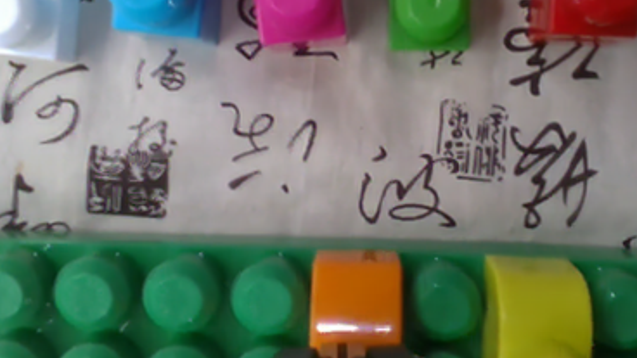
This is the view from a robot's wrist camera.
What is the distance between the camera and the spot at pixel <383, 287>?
27.1 cm
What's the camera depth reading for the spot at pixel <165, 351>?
29.0 cm
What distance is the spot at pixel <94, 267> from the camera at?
28.4 cm
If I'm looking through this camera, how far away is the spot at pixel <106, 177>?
31.9 cm
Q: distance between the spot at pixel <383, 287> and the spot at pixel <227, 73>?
10.8 cm
